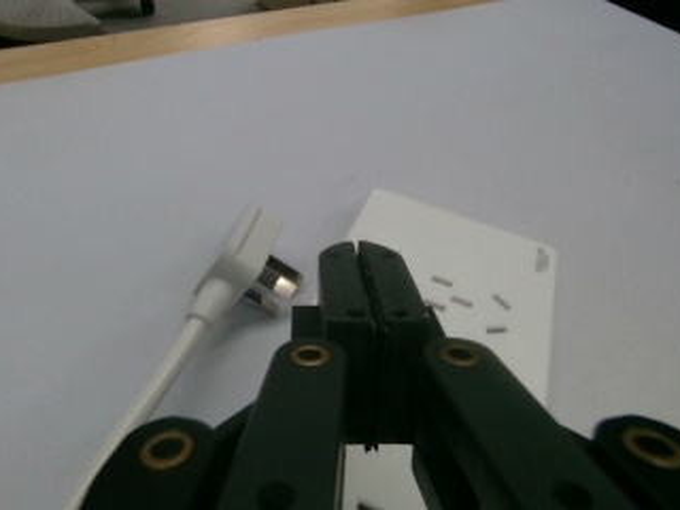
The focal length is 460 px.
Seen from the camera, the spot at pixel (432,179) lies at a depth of ten inches.
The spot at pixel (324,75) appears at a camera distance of thirteen inches.
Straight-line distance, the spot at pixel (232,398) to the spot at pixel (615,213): nine inches.
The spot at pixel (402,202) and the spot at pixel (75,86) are nine inches apart.
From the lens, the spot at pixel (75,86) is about eleven inches away.
